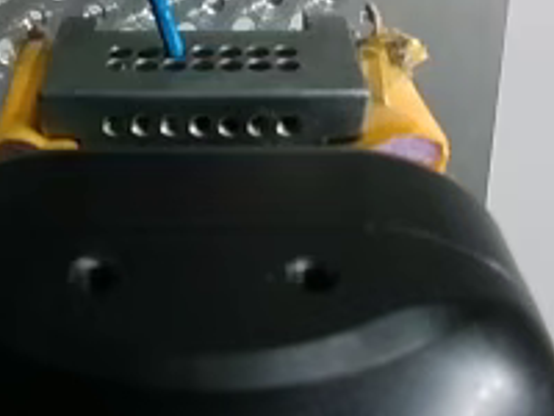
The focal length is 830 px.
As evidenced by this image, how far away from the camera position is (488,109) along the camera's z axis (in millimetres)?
323

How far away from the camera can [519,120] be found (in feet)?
3.685

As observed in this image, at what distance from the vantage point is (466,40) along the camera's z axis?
1.008 feet

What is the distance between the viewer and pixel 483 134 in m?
0.328

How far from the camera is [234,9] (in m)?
0.283

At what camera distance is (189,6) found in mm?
279

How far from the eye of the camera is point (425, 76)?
1.023 ft

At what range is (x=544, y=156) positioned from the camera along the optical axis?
1161 mm

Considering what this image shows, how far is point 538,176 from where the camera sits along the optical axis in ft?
3.865
